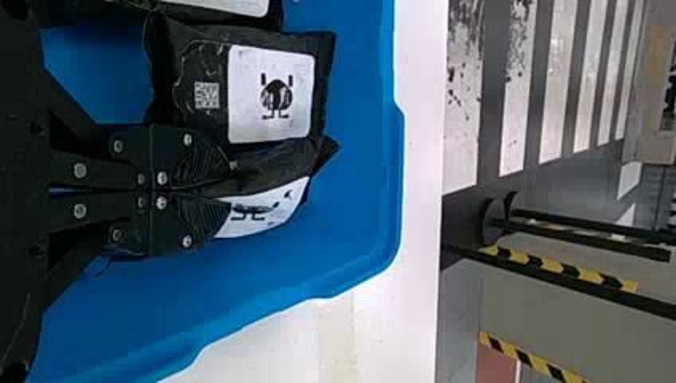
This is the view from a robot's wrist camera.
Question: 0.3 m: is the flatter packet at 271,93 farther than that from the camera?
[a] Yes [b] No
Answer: [b]

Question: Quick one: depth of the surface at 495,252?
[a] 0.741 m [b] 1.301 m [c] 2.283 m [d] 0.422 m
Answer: [c]

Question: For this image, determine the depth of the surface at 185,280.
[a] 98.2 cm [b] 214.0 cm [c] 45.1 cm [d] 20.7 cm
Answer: [d]

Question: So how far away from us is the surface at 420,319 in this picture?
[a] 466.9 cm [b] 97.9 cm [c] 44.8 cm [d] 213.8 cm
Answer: [c]

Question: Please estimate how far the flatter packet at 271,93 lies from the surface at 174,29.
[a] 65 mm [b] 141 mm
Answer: [a]

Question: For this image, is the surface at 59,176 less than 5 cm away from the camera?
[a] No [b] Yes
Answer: [a]

